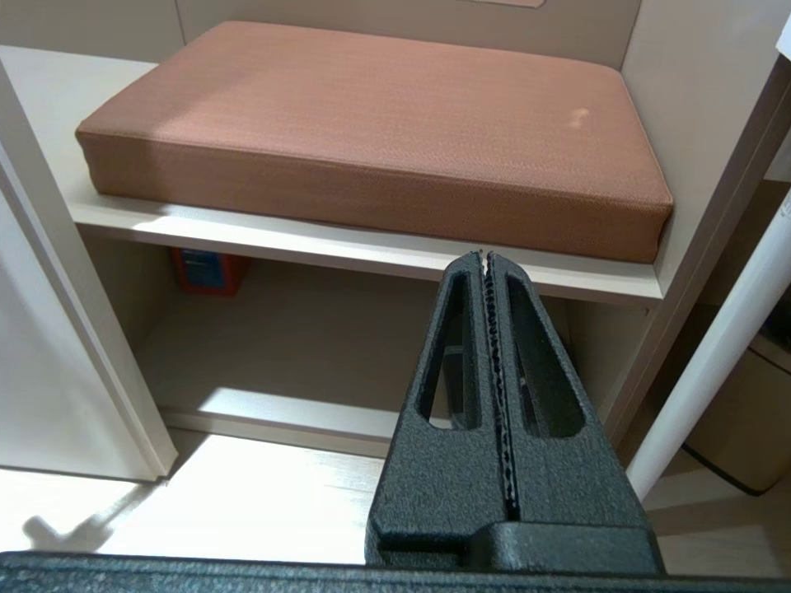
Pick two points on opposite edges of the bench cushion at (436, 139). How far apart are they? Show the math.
Physical size ≈ 66.6 cm
Edge pixels: (111, 98), (658, 167)
Apparent size = √((658 − 111)² + (167 − 98)²) = 551 px
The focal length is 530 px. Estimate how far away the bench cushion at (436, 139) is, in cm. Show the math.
Depth = focal length × physical size / apparent size = 530 × 66.6 / 551 = 64.1 cm
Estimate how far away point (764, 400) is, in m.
0.79
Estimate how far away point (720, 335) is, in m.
0.53
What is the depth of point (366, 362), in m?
0.95
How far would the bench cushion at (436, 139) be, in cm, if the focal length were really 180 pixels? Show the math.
Depth = focal length × physical size / apparent size = 180 × 66.6 / 551 = 21.8 cm
